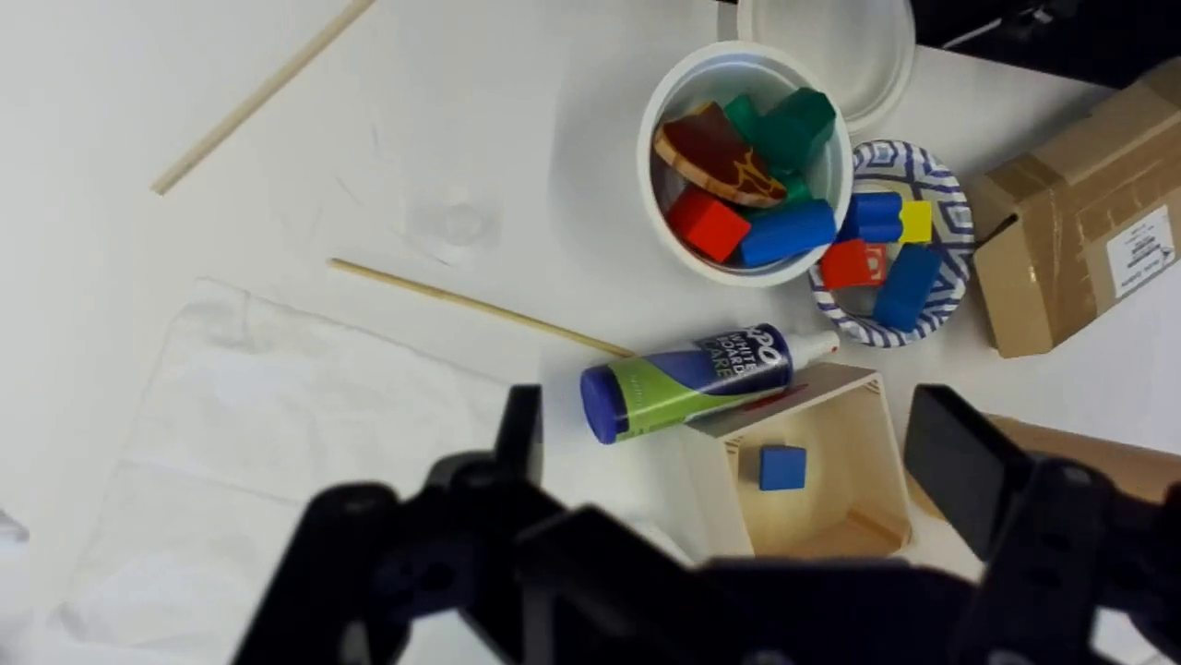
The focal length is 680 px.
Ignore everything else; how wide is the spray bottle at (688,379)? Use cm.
Around 4.7 centimeters across.

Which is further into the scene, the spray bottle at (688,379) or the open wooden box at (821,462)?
The open wooden box is farther.

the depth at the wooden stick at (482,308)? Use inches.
The camera is 17.2 inches from the wooden stick at (482,308).

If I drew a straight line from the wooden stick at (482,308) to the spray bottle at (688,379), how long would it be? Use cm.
About 14.0 centimeters, straight-line.

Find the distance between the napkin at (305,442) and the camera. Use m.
That's 0.414 meters.

